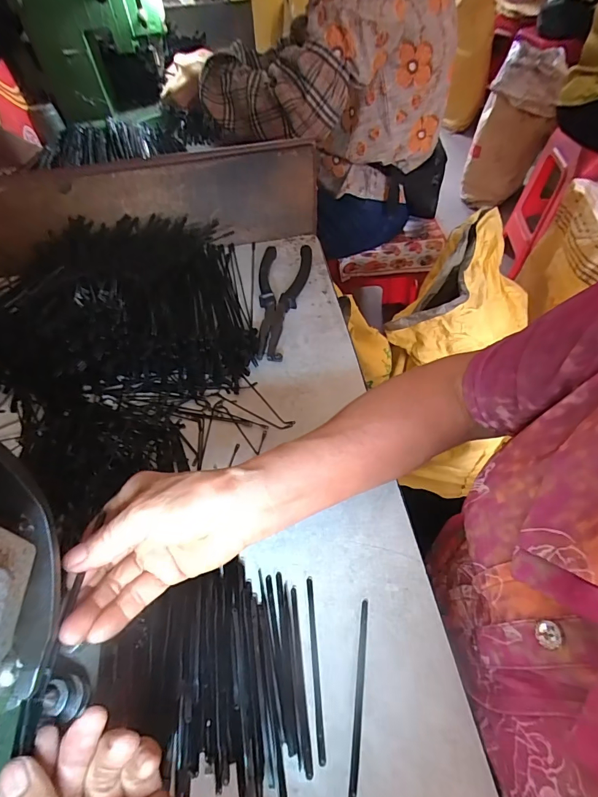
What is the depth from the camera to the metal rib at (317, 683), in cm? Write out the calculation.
Edges: (307, 578), (322, 766)
Actual size across the view ≈ 12.5 cm
Size in pixels = √((322 - 307)² + (766 - 578)²) = 189 px
Focal length ≈ 400 px
Distance = focal length · actual size / size in pixels = 400 · 12.5 / 189 = 26.5 cm
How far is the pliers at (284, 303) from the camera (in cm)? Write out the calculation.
Edges: (302, 246), (279, 362)
Actual size across the view ≈ 13.8 cm
Size in pixels = √((302 - 279)² + (362 - 246)²) = 118 px
Distance = focal length · actual size / size in pixels = 400 · 13.8 / 118 = 46.8 cm
